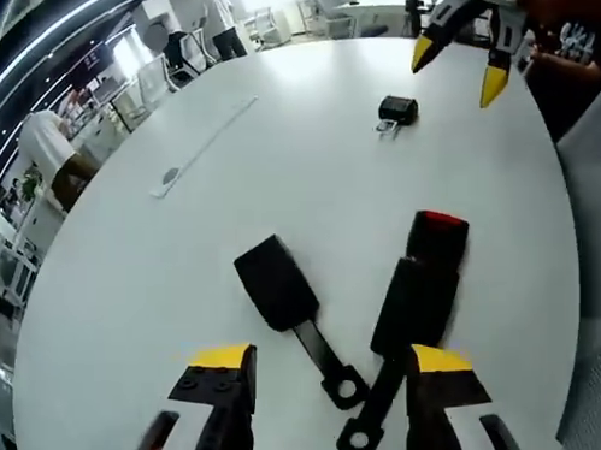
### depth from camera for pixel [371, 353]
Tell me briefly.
Roughly 173 millimetres from the viewpoint.

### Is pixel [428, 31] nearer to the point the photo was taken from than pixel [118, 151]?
yep

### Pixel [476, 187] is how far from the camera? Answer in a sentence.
Pixel [476, 187] sits about 223 millimetres away.

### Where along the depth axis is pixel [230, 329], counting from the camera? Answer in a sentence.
It's 220 millimetres away.

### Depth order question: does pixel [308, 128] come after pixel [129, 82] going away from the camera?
nope

